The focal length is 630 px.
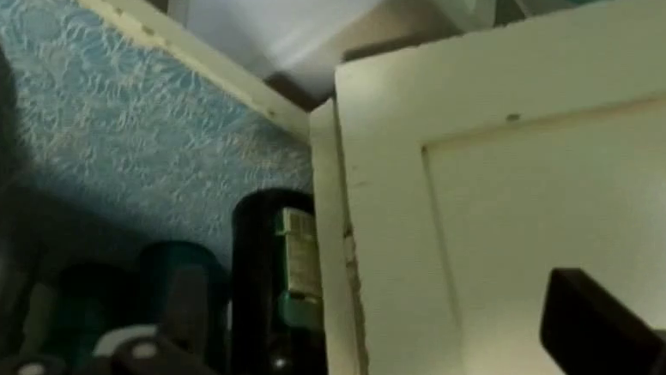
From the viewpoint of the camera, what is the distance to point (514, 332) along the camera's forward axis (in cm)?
28.2

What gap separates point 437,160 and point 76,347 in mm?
319

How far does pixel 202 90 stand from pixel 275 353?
0.540ft

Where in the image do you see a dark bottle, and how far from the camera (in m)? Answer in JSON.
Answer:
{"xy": [254, 289], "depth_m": 0.409}

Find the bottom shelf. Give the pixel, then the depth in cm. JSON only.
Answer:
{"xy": [104, 109], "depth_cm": 36.8}

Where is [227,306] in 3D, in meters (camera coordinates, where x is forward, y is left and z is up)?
(0.527, 0.090, -0.102)

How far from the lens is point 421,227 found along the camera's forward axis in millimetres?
317

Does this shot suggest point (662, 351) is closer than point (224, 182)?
Yes

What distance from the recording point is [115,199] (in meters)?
0.44

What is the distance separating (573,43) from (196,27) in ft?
1.23

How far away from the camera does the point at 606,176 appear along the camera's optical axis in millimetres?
319

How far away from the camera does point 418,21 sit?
467mm

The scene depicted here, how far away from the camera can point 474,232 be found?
0.31 m

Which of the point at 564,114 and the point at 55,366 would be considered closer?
the point at 55,366

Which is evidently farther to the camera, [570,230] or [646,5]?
[646,5]

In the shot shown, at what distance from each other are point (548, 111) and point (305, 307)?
0.18m

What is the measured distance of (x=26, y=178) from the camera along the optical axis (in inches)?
16.28

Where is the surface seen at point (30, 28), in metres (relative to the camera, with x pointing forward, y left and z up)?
(0.316, 0.157, 0.083)

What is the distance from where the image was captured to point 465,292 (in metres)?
0.30
